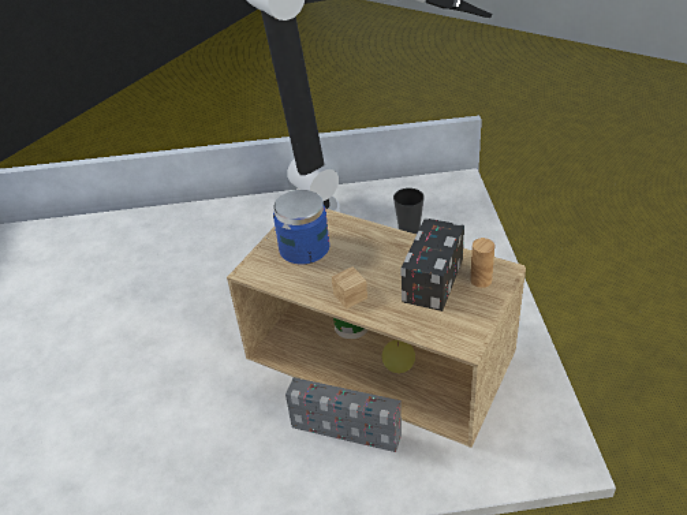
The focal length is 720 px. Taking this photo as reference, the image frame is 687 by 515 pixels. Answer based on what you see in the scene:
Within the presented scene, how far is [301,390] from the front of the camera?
1.187 m

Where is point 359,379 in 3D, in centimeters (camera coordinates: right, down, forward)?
(3.0, 21.8, 130.4)

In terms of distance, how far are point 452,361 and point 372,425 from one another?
231 mm

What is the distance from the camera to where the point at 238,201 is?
1737mm

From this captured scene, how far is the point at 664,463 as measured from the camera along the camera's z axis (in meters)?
2.152

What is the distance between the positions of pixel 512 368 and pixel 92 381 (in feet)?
2.536

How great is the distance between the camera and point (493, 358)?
3.777 feet

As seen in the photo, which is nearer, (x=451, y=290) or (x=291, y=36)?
(x=451, y=290)

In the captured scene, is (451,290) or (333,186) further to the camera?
(333,186)

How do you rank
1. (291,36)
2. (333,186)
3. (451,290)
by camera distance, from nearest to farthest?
(451,290)
(291,36)
(333,186)

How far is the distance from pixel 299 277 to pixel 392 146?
24.77 inches

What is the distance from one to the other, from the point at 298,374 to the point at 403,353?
0.199 metres

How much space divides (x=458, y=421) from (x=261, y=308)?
41.2 centimetres

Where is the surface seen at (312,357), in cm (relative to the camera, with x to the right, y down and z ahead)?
(-5.8, 18.5, 135.0)

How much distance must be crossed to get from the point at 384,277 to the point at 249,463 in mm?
377

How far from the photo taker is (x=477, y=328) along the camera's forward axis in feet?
3.612

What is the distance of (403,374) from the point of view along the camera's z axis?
130.3cm

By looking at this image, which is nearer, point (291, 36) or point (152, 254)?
point (291, 36)

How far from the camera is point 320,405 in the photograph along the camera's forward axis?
3.847 feet

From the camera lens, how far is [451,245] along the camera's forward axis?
1.131 meters

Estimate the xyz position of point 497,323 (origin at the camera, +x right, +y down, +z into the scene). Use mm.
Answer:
(238, 101, 1105)

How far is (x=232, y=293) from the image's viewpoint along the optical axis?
1.248m

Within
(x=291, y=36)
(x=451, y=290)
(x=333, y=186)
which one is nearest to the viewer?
(x=451, y=290)
